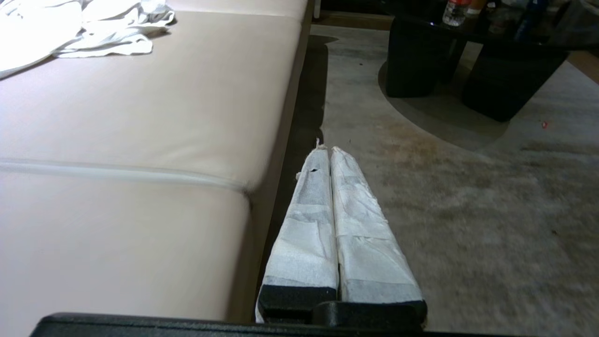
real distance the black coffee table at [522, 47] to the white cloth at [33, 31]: 1.299m
